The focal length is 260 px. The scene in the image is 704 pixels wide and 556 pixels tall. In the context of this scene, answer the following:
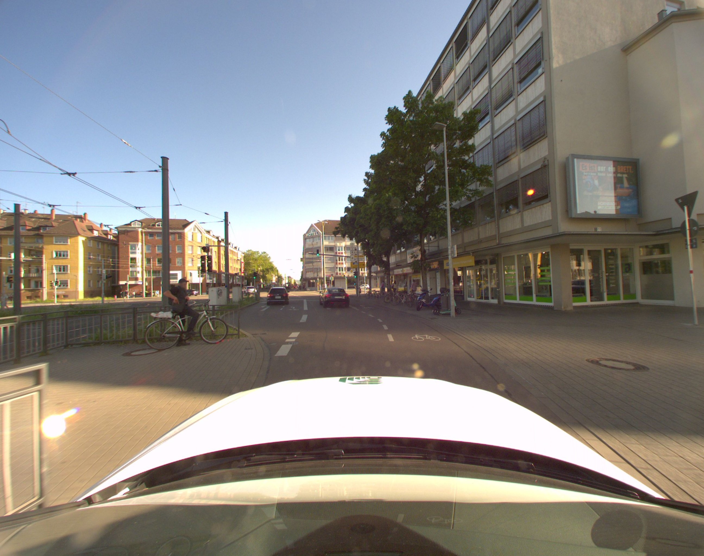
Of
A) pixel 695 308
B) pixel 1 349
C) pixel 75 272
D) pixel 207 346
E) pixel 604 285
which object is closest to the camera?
pixel 207 346

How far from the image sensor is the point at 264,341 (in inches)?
286

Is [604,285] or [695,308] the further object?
[604,285]

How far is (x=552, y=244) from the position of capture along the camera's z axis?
12220 millimetres

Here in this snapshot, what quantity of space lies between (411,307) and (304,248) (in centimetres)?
6709

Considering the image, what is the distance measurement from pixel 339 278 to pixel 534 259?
64.0 metres

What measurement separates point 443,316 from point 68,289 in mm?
84183

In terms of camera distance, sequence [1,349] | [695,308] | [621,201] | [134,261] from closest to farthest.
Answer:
[1,349] → [695,308] → [621,201] → [134,261]

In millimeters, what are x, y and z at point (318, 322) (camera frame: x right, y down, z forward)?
(-1596, 1914, 10976)

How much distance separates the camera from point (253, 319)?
40.8ft

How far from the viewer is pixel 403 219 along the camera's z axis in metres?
13.5

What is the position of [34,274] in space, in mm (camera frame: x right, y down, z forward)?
(-73661, -361, 60204)

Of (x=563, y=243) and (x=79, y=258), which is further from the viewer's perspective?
(x=79, y=258)

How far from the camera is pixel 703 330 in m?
7.24

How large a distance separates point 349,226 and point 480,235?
10418 mm

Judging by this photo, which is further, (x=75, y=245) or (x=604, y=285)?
(x=75, y=245)

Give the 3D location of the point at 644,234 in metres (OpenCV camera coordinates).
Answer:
(11.71, -1.67, 10.74)

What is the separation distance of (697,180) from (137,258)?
86471mm

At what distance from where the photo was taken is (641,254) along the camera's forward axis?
12784 mm

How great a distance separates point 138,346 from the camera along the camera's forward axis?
6.59 meters

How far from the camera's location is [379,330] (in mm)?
8552

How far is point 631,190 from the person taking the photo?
12325mm

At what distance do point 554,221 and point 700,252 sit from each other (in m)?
5.45
